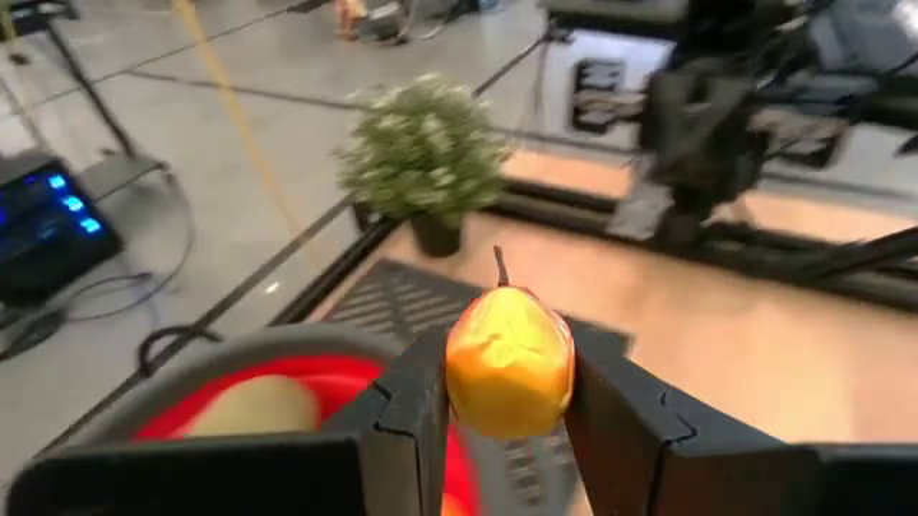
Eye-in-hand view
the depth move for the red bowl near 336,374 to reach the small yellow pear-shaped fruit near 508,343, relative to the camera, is closer
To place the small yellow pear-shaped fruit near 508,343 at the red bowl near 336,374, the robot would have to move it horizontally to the left in the image.
